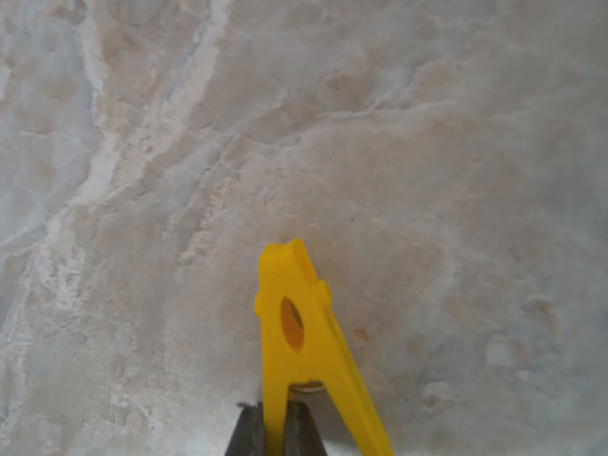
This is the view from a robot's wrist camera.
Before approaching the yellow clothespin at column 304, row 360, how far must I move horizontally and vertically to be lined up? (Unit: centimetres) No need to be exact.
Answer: 1 cm to the right, 2 cm up
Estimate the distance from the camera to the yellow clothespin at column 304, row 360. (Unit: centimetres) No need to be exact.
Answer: 8 cm
